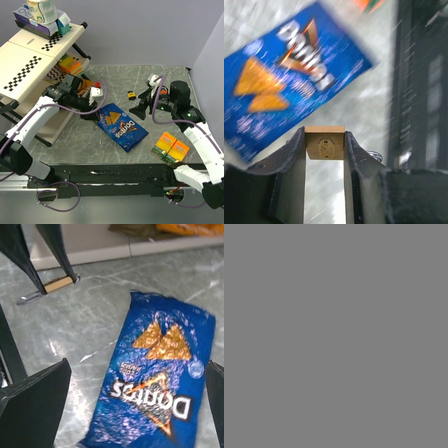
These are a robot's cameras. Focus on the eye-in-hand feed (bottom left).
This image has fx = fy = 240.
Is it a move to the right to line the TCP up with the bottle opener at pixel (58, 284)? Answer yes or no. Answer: No
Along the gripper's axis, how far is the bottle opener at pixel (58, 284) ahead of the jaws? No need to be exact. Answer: 5 in
